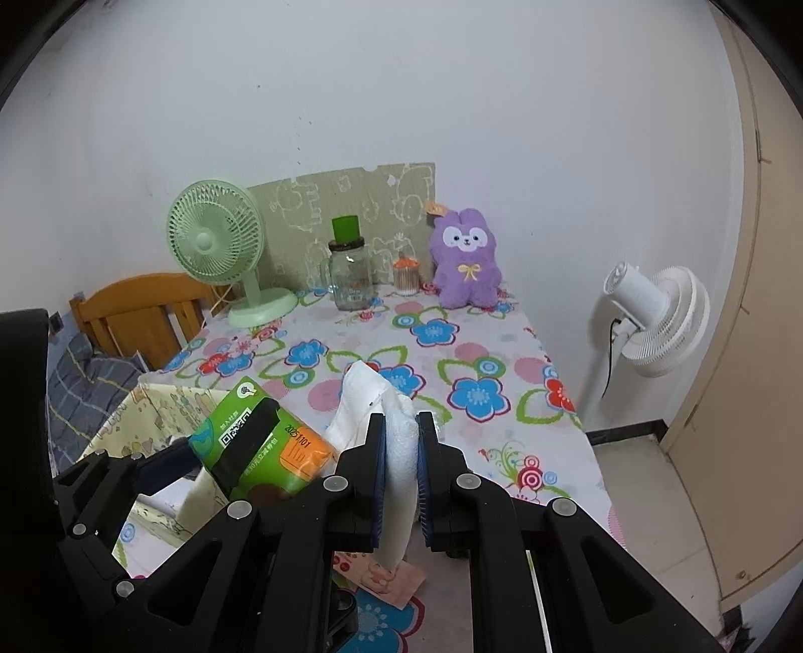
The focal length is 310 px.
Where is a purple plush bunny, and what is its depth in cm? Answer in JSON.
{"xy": [461, 243], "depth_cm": 58.2}
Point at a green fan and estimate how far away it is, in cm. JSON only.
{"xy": [216, 227], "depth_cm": 45.3}
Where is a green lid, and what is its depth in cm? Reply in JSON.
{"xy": [347, 225], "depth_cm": 54.9}
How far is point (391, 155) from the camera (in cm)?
58.2
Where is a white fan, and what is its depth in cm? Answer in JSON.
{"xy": [651, 307], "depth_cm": 51.9}
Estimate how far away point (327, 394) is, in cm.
41.4
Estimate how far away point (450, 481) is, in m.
0.081
